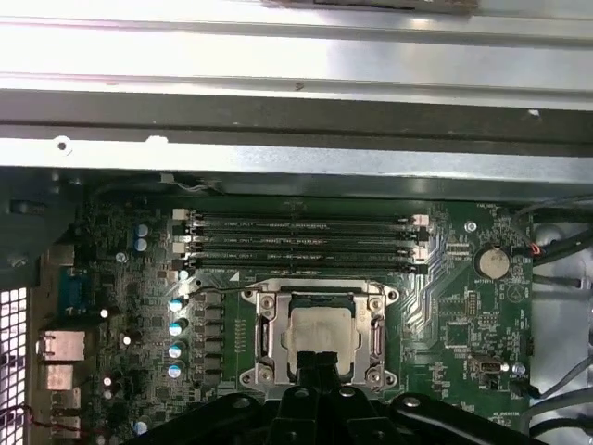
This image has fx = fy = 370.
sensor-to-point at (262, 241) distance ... 9.3 inches
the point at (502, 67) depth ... 10.6 inches
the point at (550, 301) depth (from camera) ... 10.3 inches
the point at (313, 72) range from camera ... 10.5 inches
